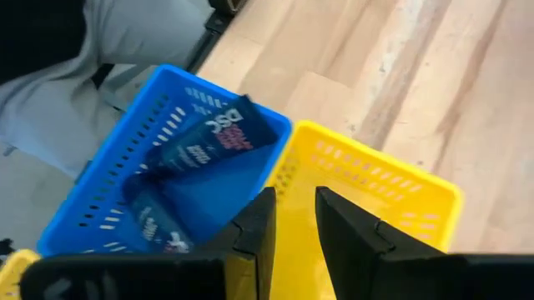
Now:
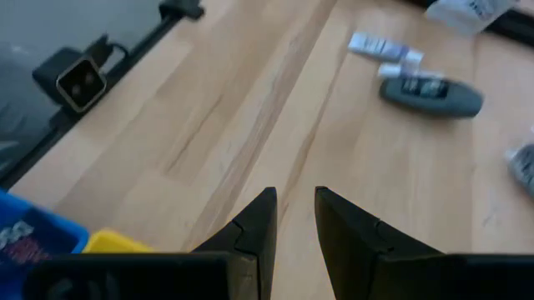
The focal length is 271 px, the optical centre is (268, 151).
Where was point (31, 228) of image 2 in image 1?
[240, 115]
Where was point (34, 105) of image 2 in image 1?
[152, 23]
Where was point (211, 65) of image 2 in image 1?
out of view
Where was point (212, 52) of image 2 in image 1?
out of view
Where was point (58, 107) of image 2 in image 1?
[211, 8]
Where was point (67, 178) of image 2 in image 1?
[232, 79]
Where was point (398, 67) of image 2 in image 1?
out of view
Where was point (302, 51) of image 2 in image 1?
out of view
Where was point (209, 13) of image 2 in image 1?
out of view
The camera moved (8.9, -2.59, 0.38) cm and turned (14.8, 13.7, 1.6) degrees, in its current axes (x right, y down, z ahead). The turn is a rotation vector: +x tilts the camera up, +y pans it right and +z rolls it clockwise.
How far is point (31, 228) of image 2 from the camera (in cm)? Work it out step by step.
Same point in image 1: (240, 115)
Lens distortion: small
Without the rotation = (240, 115) rotated by (-14.8, -13.7, -1.6) degrees = (171, 187)
Shift in x = 171 - 31 = 140 px
Pixels from centre = 171 - 268 = -97 px
Depth = (focal length · move right - pixels from centre · move ahead) / shift = (271 · 8.9 - (-97) · 0.38) / 140 = (2411.9 - (-36.86)) / 140 = 2448.76 / 140 = 17.5 cm
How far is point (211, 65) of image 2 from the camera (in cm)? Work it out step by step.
Same point in image 1: out of view, so can't triangulate
Estimated depth ≈ 34.0 cm
